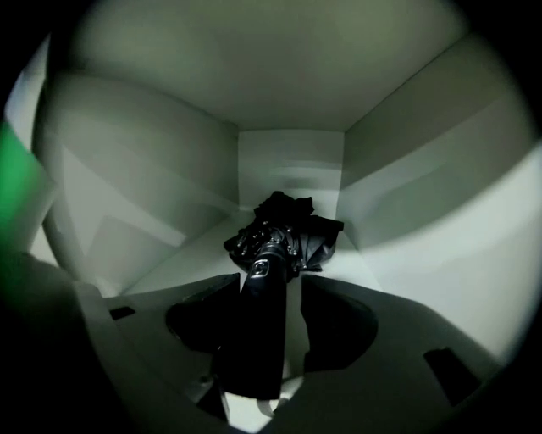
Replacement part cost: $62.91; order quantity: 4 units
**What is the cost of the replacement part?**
$62.91

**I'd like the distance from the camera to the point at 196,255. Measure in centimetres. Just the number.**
18.5

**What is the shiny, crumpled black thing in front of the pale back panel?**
It looks like a bunched-up piece of black plastic, possibly a bag.

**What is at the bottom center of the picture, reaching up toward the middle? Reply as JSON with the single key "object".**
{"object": "gripper"}

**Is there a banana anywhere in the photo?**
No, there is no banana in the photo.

